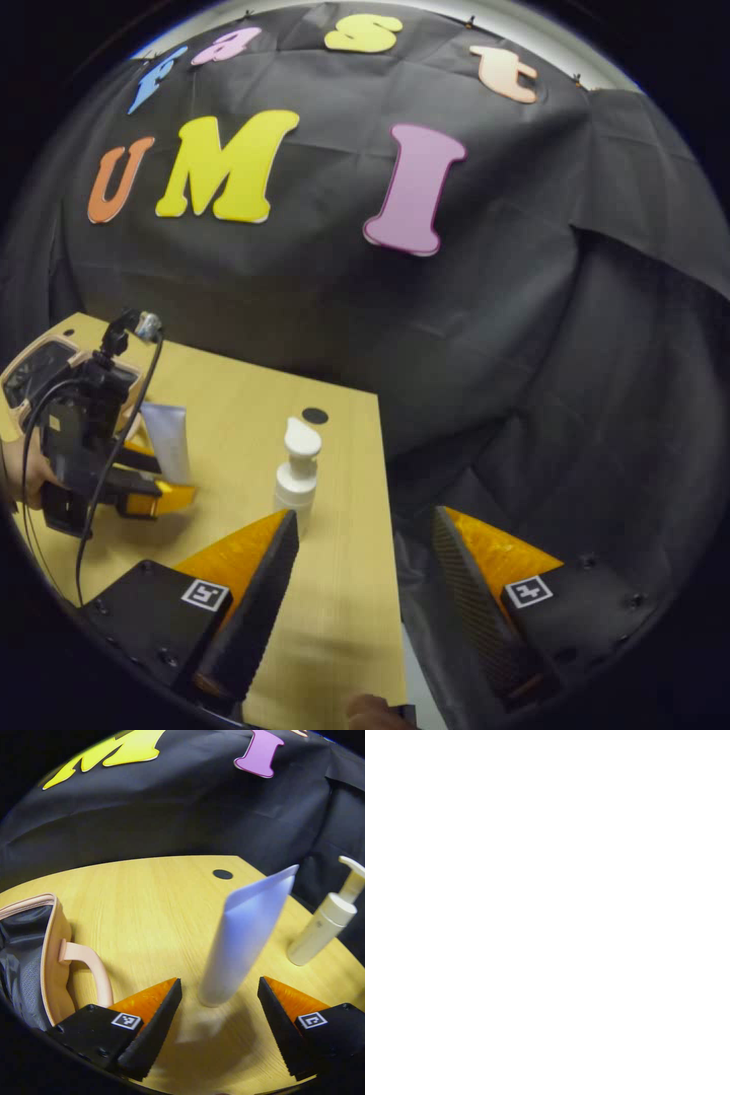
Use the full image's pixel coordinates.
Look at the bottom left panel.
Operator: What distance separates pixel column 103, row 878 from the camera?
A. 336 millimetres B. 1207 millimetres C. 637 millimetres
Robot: A
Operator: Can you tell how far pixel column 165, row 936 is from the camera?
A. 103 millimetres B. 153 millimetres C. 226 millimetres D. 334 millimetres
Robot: C
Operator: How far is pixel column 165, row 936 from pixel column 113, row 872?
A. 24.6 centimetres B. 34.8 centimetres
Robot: A
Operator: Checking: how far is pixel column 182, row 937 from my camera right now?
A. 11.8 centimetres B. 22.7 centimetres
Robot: B
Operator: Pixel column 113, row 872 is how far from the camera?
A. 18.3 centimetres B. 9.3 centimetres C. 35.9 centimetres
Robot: C
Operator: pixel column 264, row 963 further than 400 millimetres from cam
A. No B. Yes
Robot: A
